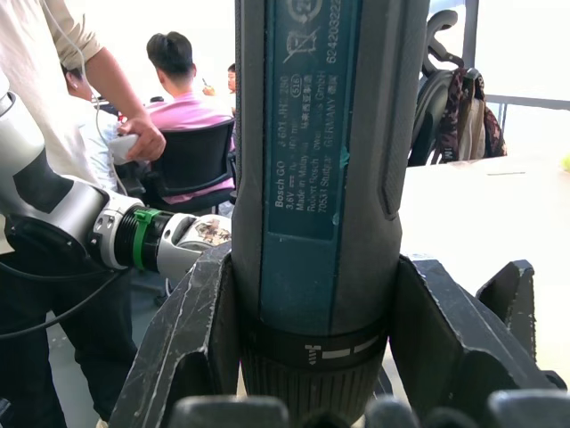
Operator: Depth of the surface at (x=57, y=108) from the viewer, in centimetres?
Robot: Depth: 63.9 cm.
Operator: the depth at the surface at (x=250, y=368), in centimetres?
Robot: It's about 8.5 cm away.
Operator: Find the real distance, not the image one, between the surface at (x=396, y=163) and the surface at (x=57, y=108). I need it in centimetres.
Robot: That's roughly 74.4 cm.
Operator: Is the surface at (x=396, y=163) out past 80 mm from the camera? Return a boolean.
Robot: false
